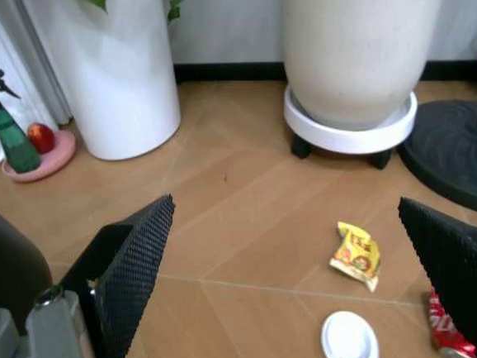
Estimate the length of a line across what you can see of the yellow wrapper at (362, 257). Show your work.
Real size ≈ 9.4 cm
Opposite edges: (336, 252), (379, 261)
Size in the image = √((379 - 336)² + (261 - 252)²) = 44 px
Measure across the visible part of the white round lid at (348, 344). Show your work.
Real size ≈ 9.4 cm
Opposite edges: (322, 344), (377, 344)
Size in the image = 377 - 322 = 55 px
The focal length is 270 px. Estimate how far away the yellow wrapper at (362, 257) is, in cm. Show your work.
Distance from the camera = focal length × real size / size in the image = 270 × 9.4 / 44 = 57.7 cm
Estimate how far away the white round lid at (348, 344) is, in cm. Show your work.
Distance from the camera = focal length × real size / size in the image = 270 × 9.4 / 55 = 46.1 cm
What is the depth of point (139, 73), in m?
0.781
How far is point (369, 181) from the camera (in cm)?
73.6
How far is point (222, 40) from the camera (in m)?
1.156
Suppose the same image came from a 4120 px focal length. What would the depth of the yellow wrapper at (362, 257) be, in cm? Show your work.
Distance from the camera = focal length × real size / size in the image = 4120 × 9.4 / 44 = 880.2 cm
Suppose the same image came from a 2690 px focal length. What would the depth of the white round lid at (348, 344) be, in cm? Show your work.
Distance from the camera = focal length × real size / size in the image = 2690 × 9.4 / 55 = 459.7 cm
